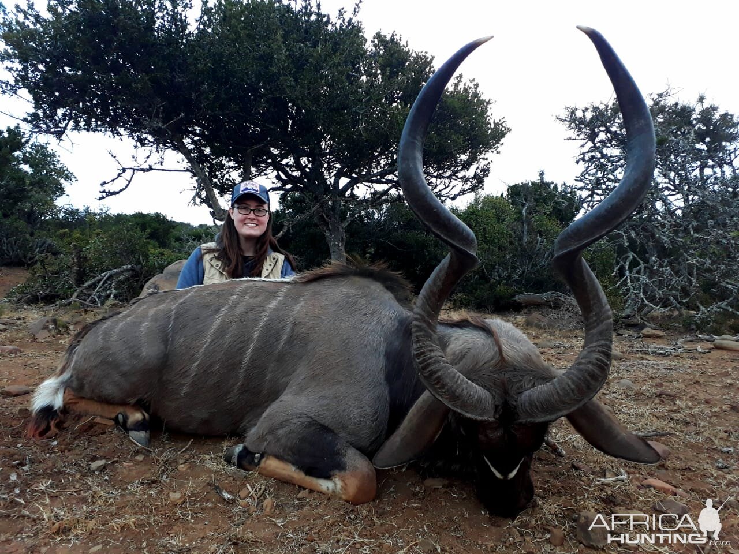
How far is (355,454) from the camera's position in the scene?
101 inches

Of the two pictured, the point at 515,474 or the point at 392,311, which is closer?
the point at 515,474

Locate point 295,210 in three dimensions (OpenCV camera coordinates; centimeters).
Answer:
(-216, -194, 1347)

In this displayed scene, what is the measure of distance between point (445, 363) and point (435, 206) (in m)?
0.76

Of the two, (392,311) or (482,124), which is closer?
(392,311)

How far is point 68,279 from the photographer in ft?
30.5

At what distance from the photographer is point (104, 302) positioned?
8.88 metres

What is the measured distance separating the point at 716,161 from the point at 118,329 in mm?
9954

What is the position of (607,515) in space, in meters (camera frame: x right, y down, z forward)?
(1.20, 1.20, 2.33)

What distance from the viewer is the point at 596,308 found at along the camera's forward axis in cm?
220

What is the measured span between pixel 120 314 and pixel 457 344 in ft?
8.54

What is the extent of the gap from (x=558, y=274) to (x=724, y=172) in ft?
27.8

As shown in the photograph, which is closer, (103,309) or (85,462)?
(85,462)

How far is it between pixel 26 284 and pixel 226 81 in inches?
255

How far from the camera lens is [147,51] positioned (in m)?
11.2

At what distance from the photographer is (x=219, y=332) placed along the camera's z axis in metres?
3.37

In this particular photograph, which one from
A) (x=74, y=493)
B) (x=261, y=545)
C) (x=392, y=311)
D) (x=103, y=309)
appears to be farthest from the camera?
(x=103, y=309)

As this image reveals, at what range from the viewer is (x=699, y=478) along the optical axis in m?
2.75

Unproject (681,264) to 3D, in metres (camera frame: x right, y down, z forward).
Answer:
(5.54, -0.22, 8.23)

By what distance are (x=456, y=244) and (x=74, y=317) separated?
798 cm

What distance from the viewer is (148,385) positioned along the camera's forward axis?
129 inches

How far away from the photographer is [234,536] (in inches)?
85.4

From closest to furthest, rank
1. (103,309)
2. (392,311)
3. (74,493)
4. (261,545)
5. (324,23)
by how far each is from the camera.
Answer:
(261,545) < (74,493) < (392,311) < (103,309) < (324,23)
